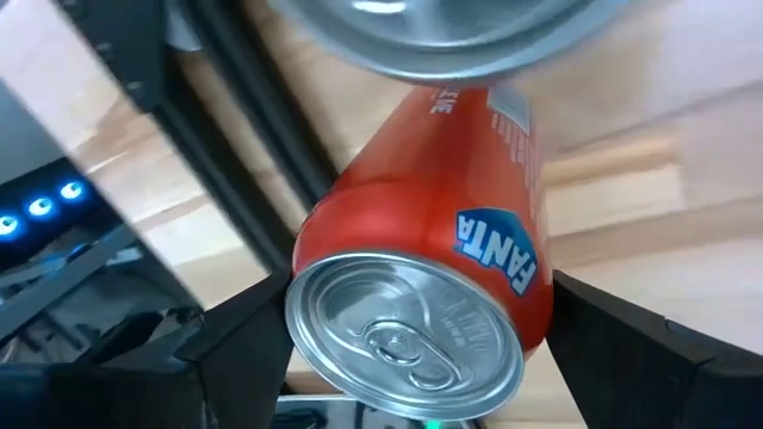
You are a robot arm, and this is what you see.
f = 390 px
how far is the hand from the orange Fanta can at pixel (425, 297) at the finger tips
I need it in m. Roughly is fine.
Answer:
0.03 m.
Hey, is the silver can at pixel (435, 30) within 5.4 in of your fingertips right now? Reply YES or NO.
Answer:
YES.
